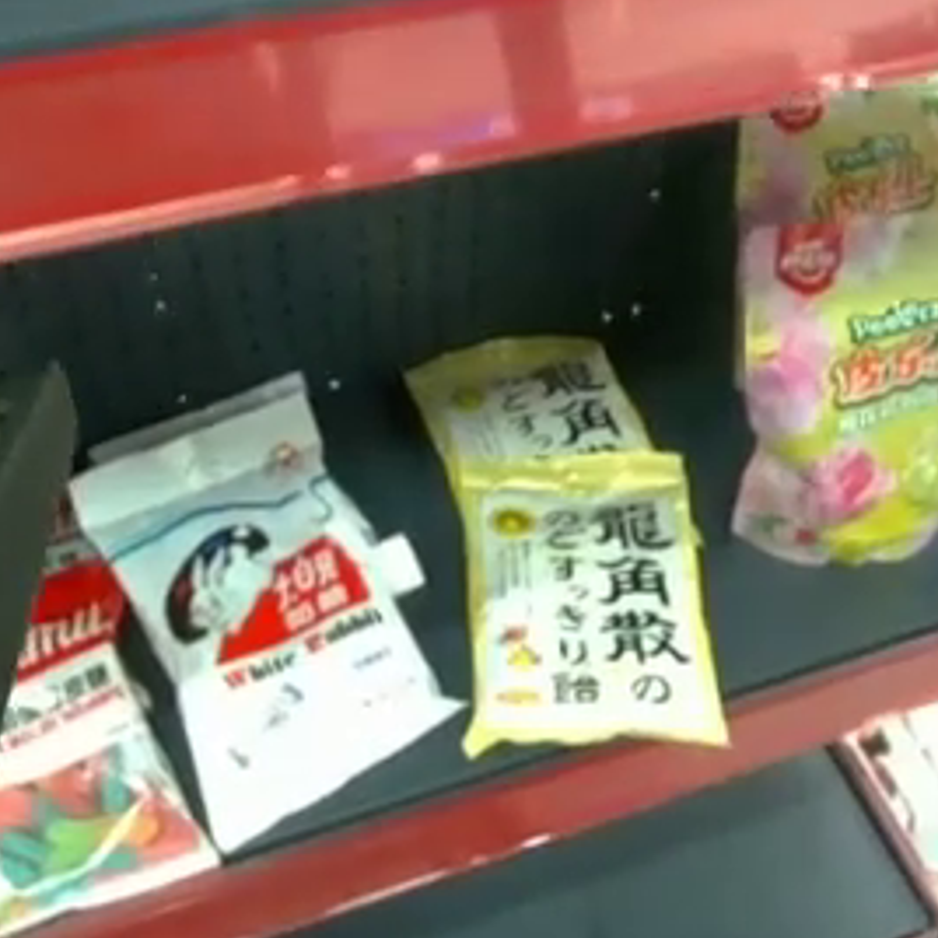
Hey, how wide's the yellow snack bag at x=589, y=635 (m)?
0.121 m
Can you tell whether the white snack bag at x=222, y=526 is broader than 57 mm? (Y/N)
Y
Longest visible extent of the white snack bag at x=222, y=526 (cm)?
20.9 cm
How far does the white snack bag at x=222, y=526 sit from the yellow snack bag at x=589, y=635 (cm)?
20.2 cm
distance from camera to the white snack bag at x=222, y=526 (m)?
0.610 m
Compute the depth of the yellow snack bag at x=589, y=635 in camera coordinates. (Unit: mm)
597 mm
